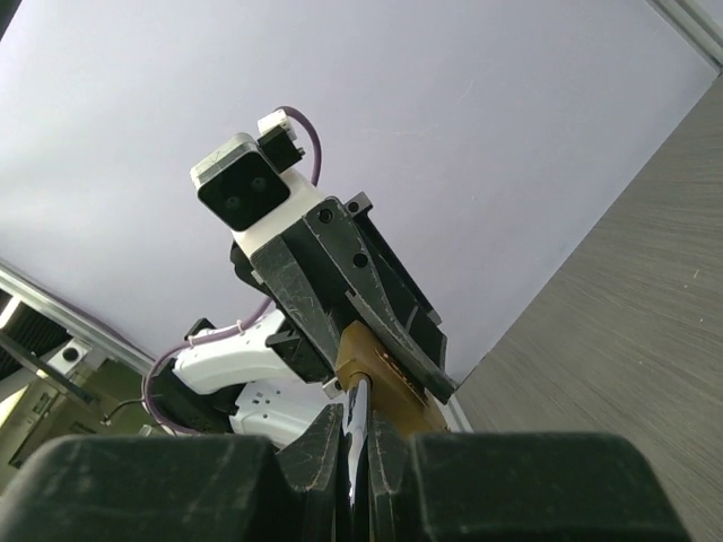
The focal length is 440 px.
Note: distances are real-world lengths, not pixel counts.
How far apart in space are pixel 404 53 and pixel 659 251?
0.41 m

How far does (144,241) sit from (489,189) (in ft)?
1.73

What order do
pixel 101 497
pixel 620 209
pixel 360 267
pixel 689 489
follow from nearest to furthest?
pixel 101 497 < pixel 360 267 < pixel 689 489 < pixel 620 209

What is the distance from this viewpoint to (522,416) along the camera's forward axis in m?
0.50

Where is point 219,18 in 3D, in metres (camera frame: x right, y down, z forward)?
(-0.191, -0.335, 0.583)

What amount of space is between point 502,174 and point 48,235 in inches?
27.07

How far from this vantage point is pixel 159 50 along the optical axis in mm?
594

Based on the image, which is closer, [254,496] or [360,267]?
[254,496]

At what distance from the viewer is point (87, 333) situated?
27.22 inches

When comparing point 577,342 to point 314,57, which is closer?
point 577,342

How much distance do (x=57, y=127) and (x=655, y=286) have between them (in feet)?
2.56

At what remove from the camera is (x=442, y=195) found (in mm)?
669

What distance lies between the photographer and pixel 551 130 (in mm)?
652

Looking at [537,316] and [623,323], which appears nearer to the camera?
[623,323]

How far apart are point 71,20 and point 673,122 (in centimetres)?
85.6

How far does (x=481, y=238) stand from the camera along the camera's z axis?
2.263 ft

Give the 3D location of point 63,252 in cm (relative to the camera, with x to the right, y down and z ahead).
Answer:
(-45.6, -2.8, 66.7)

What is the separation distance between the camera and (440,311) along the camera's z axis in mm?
726

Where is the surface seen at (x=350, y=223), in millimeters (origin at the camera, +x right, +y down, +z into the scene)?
(-6, -22, 204)

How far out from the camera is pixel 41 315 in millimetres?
699

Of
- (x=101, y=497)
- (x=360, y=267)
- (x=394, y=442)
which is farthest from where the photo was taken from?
(x=360, y=267)

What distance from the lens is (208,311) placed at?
2.350ft

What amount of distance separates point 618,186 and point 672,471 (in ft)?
1.52
